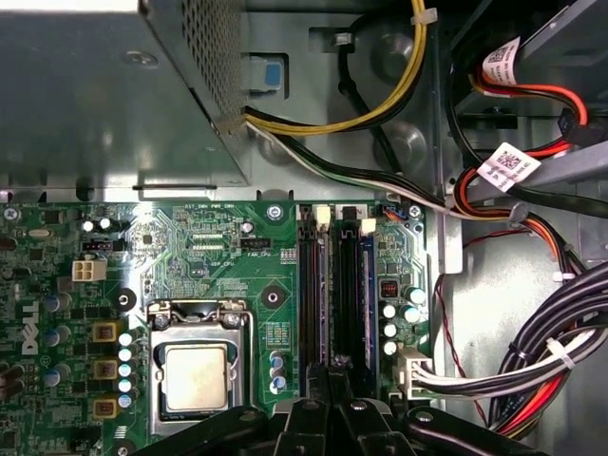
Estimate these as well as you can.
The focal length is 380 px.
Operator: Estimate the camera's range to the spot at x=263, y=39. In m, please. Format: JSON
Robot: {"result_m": 0.21}
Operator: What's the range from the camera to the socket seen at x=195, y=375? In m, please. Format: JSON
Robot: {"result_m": 0.18}
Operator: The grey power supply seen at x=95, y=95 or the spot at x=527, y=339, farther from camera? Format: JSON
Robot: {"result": "spot at x=527, y=339"}
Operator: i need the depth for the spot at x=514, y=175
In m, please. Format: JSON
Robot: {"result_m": 0.13}
